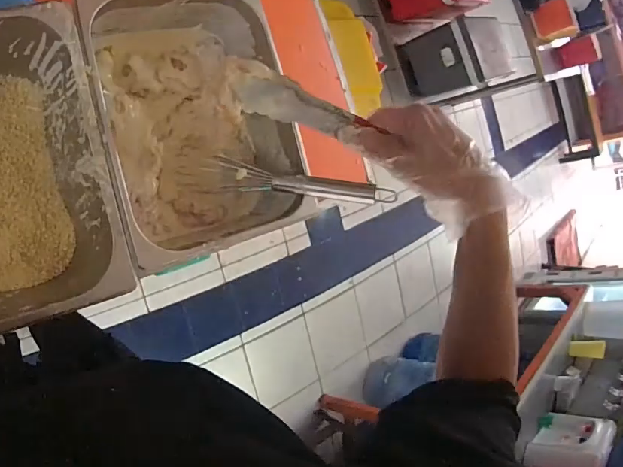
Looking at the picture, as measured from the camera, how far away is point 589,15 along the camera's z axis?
4.656 feet

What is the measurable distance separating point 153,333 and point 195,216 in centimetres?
86.9

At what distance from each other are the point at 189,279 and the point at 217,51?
93.3cm

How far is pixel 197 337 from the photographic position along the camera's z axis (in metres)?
1.42

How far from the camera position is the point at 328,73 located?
2.649 feet

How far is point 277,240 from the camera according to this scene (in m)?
1.63

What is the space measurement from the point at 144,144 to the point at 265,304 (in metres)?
1.11

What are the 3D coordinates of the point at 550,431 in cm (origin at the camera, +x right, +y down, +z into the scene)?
(89.9, 70.5, 139.8)

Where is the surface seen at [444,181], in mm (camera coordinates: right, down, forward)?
(110, -39, 369)

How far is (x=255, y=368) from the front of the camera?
5.008 feet

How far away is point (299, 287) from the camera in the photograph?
1.68m

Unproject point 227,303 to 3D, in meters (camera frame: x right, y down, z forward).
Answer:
(-0.273, 0.233, 1.510)

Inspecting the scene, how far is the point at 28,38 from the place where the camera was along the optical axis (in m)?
0.40

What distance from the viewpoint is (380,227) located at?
6.483ft

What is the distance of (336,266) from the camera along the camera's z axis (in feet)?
5.91
